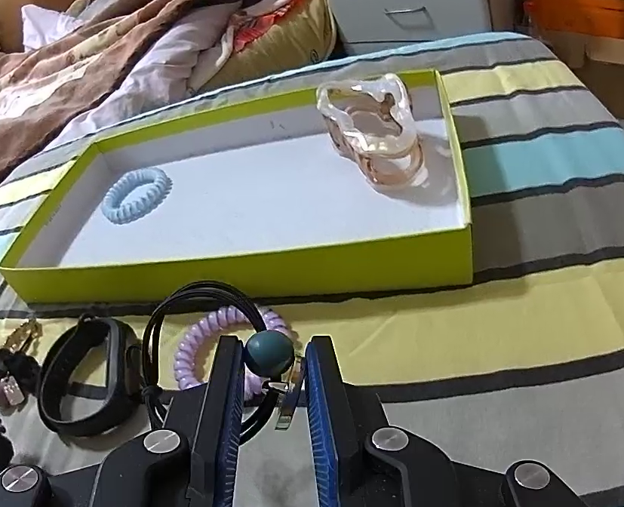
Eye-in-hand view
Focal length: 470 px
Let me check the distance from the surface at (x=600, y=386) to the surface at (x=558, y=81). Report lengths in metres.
About 0.233 m apart.

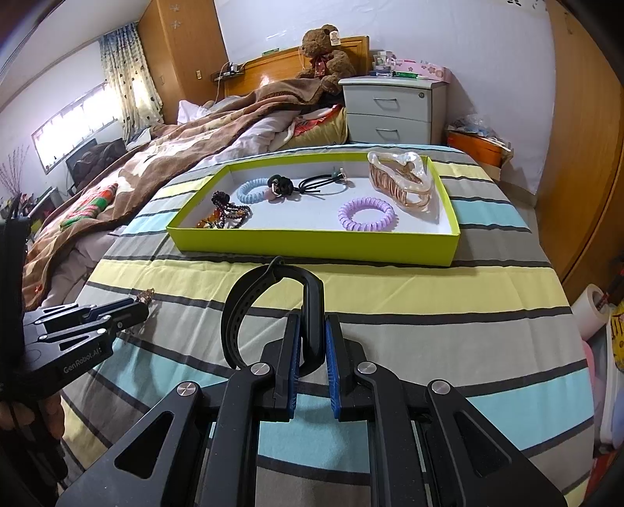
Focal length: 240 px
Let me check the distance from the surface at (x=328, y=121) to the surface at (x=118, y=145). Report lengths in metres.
About 2.216 m apart.

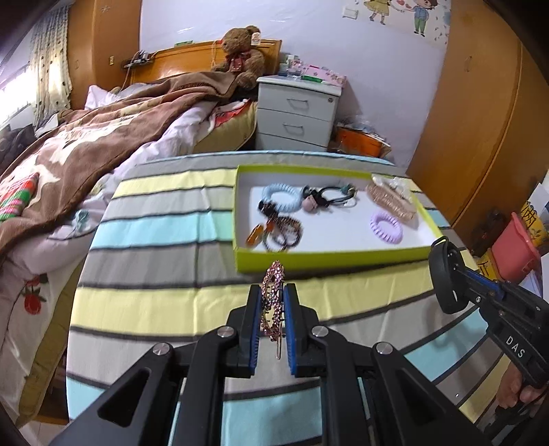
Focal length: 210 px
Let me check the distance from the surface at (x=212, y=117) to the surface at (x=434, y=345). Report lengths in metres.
About 0.984 m apart.

